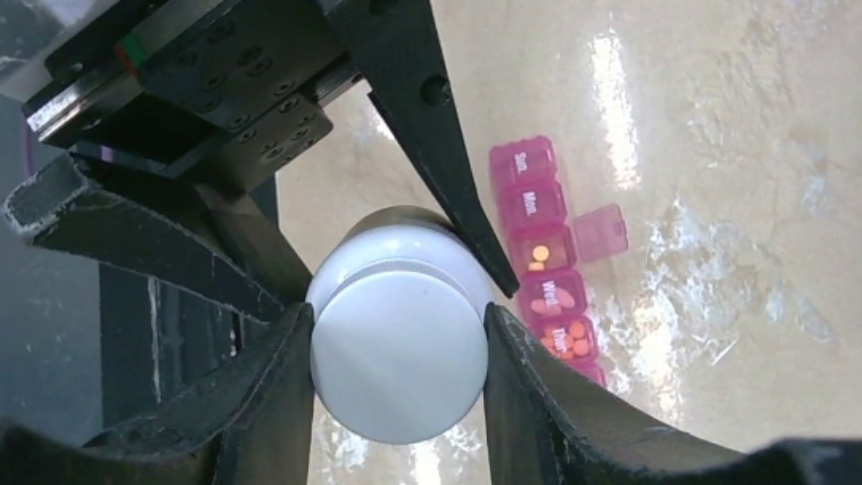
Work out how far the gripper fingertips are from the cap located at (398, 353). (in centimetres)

1.7 centimeters

